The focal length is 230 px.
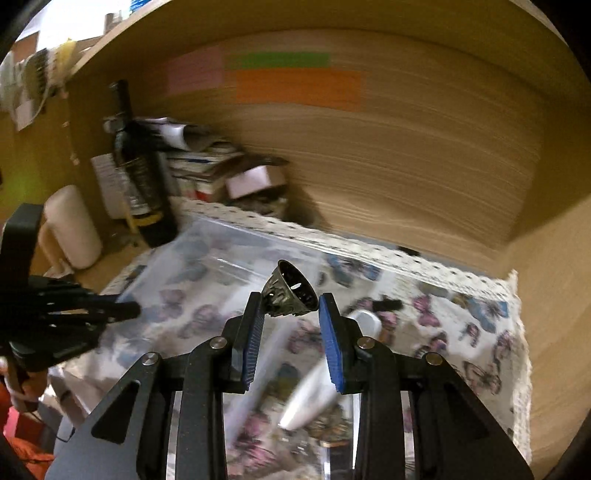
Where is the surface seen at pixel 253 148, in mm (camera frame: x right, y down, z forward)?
(-66, -173, 382)

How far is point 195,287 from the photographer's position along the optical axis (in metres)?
0.28

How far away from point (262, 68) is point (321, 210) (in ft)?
0.89

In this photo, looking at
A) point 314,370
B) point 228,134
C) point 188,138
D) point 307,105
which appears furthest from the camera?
point 228,134

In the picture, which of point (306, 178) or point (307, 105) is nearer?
point (307, 105)

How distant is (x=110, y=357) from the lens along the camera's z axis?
0.619 ft

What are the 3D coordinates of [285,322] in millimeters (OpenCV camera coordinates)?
(-5, 89, 252)

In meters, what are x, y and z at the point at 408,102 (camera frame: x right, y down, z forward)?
(0.165, -0.199, 0.240)

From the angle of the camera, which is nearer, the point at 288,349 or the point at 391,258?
the point at 288,349

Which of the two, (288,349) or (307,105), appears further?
(307,105)

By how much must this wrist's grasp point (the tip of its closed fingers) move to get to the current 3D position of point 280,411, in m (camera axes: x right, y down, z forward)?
(-0.010, 0.120, 0.044)

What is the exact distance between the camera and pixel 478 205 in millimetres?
273

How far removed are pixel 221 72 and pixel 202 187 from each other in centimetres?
21.5

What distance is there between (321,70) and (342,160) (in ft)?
0.49

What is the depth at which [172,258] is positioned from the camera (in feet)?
1.06

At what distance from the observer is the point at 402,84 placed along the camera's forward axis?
0.744 ft

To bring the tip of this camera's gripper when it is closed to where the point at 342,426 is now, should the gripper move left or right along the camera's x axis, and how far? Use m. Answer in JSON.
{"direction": "right", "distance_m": 0.048}

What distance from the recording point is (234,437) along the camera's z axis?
0.15 metres

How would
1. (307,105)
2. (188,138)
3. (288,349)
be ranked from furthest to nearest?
(188,138)
(307,105)
(288,349)

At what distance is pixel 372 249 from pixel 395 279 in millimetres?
55

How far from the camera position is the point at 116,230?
0.39 meters

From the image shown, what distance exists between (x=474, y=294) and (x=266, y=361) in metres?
0.31

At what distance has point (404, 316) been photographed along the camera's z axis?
25.4 centimetres

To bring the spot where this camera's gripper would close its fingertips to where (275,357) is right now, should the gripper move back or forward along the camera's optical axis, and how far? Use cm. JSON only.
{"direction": "forward", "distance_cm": 9.0}

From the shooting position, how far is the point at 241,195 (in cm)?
35.5

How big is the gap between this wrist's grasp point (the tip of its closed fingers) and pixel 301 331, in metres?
0.13

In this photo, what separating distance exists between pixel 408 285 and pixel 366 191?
163 mm
